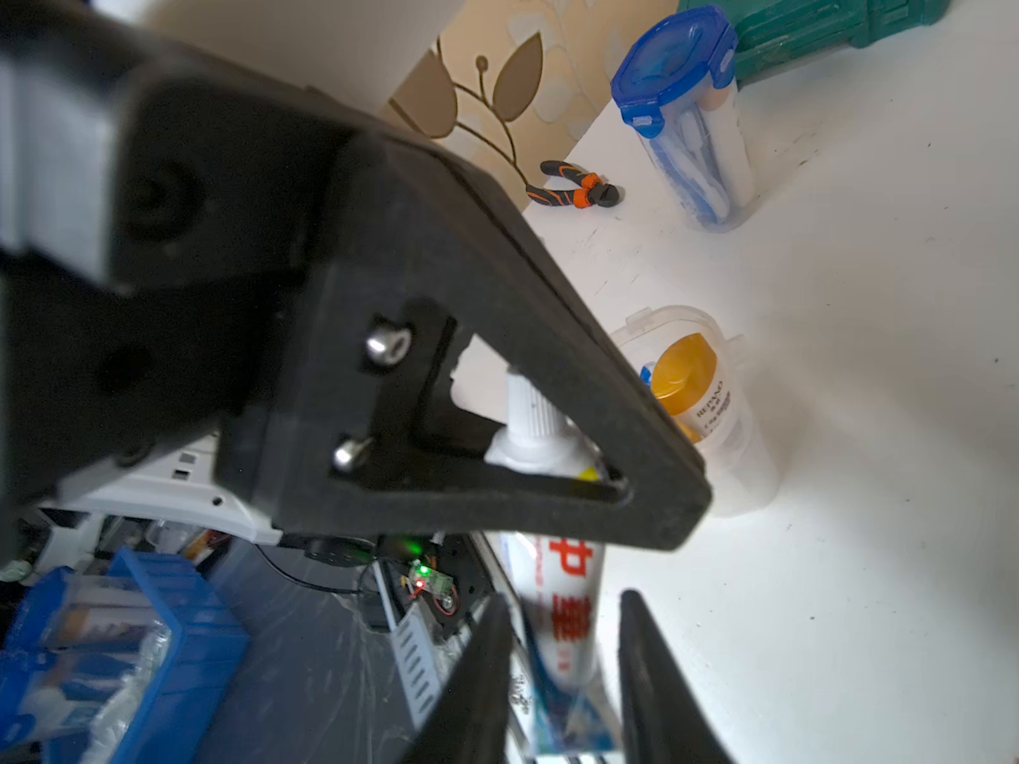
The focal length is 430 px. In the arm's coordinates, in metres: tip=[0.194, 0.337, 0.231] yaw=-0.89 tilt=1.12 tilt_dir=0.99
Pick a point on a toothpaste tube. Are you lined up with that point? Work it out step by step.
Toothpaste tube: pixel (568, 570)
Where the gripper would land, going straight down: (564, 617)
Error right in the image ≈ 0.003 m
Error up in the image ≈ 0.009 m
Image right, in the arm's axes = (cos(yaw), sin(yaw)) = (cos(-0.89), sin(-0.89)) = (0.629, -0.777)
Image up, in the arm's axes = (-sin(yaw), cos(yaw)) = (0.777, 0.629)
Move = error right × image right + error up × image up = 0.003 × (0.629, -0.777) + 0.009 × (0.777, 0.629) = (0.009, 0.003) m
New position = tip + move = (0.194, 0.337) + (0.009, 0.003) = (0.203, 0.340) m
Length of the move = √(0.009² + 0.003²) = 0.009 m
Lined up (within 0.02 m)? 0.009 < 0.02, so yes
